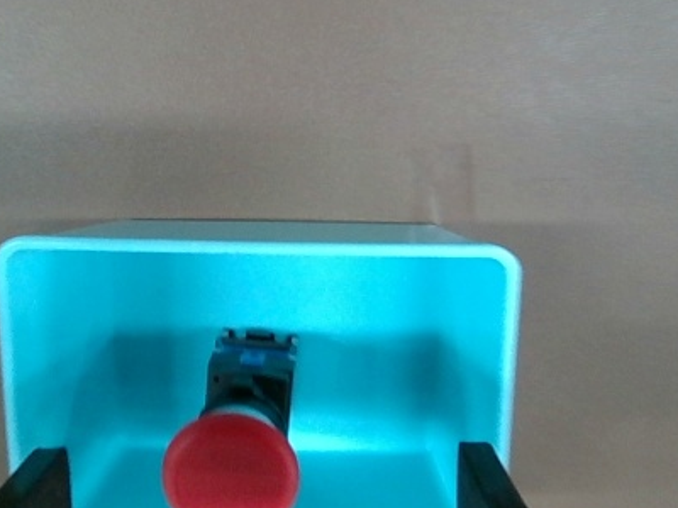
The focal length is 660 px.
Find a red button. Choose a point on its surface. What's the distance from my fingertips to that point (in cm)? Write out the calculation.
Where the fingertips would meet: pixel (267, 460), depth ≈ 16.4 cm
Red button: pixel (229, 463), depth ≈ 18.3 cm
Ahead = object depth - fingertip depth = 18.3 - 16.4 = 1.9 cm
Right of the fingertips ≈ -1.2 cm
Down from the fingertips ≈ 0.8 cm
Straight-line distance = sqrt(ahead^2 + right^2 + down^2) = sqrt(1.9^2 + (-1.2)^2 + 0.8^2) = 2.4 cm
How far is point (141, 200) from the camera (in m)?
0.25
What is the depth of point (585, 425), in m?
0.26
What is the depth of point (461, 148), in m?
0.24
